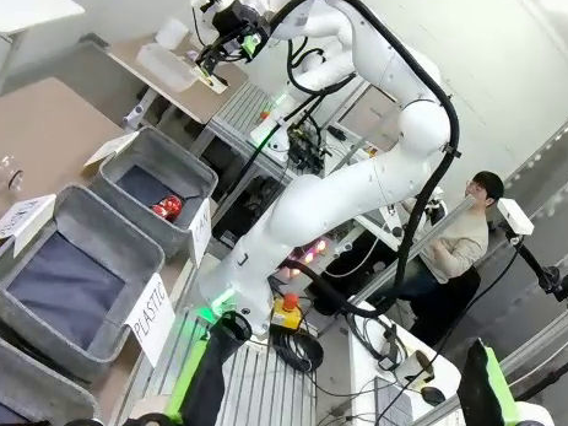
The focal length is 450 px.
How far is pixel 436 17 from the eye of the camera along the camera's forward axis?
132.50 inches

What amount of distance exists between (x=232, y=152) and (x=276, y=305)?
126.1 centimetres

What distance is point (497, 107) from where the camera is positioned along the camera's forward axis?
3734mm

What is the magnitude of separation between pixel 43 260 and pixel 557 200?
386.2 cm

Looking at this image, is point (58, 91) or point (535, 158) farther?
point (535, 158)

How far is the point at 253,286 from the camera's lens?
1084 mm

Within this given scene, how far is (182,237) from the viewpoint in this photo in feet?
2.793

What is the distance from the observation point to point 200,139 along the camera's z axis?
2.110 meters

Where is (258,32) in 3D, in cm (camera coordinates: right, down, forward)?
(-5.3, -35.5, 83.0)

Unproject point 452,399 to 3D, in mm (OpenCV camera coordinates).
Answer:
(309, 342, 732)

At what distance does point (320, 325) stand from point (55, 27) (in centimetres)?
280.6

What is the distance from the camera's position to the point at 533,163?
394.6cm

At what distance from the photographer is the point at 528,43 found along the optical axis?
134.19 inches

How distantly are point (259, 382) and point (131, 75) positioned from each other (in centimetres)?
305.0

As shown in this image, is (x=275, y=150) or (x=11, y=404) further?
(x=275, y=150)

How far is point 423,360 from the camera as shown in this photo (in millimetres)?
1222

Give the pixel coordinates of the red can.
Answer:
[168,205]

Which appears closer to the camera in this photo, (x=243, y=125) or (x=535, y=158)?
(x=243, y=125)
